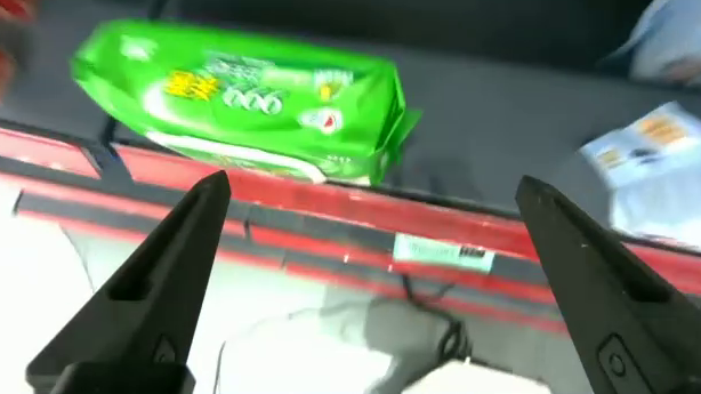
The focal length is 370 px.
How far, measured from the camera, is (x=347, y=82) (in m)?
0.22

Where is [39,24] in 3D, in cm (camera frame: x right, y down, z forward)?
(-29.0, -16.0, 34.7)

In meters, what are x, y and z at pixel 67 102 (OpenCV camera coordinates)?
(-0.248, -0.083, 0.326)

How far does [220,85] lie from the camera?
22.6 cm

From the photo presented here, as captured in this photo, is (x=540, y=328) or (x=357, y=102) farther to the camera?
(x=540, y=328)

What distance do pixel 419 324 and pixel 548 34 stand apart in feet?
3.24

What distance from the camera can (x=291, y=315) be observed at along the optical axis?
121.5 centimetres

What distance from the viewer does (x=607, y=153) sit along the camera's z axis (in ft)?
0.95

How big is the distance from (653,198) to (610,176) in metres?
0.04

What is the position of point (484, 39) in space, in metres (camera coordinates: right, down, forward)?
(0.120, -0.141, 0.339)

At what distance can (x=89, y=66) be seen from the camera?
22.8cm

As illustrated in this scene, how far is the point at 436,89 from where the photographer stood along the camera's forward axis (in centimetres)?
32.8

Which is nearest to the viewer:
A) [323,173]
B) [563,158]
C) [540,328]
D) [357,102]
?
[357,102]

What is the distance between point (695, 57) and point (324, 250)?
55.4 centimetres

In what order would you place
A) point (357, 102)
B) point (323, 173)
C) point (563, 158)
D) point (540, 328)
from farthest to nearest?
point (540, 328) > point (563, 158) > point (323, 173) > point (357, 102)

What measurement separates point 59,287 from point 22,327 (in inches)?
6.10

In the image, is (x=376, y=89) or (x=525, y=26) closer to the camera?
(x=376, y=89)

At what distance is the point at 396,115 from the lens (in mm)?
214

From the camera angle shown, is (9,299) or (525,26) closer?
(525,26)

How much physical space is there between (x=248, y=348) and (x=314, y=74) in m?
1.20

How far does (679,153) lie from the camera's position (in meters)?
0.23

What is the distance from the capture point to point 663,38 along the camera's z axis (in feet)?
0.94

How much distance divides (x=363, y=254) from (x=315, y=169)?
0.45 metres
